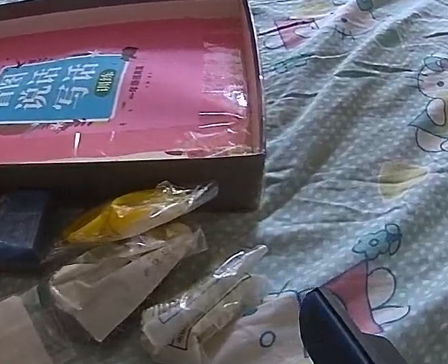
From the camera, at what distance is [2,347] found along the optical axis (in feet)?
0.536

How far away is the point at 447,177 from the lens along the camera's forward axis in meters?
0.242

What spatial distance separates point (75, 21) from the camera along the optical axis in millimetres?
377

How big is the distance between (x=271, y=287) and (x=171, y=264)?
5.0 cm

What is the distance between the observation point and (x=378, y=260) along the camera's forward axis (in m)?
0.208

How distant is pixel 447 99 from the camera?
0.943 ft

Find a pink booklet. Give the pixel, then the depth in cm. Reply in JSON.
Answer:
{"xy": [63, 106], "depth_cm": 29.4}

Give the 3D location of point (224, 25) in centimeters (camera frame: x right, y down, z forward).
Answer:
(0.4, -14.0, 36.7)

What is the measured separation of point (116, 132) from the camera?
27.7cm

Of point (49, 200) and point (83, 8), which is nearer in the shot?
point (49, 200)

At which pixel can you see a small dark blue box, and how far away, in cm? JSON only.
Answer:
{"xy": [21, 231], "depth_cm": 20.2}

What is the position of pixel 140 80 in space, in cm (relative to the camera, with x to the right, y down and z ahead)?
(-6.1, -7.7, 30.9)

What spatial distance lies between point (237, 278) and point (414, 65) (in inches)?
9.24

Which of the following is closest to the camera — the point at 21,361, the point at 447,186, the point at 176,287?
the point at 21,361

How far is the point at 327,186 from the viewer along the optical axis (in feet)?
0.811

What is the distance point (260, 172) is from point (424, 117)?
145mm

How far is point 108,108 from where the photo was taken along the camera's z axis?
29.2cm

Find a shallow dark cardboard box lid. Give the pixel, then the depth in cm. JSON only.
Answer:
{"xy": [56, 172], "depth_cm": 21.1}

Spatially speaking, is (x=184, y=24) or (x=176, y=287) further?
(x=184, y=24)

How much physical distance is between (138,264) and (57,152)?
0.396 ft
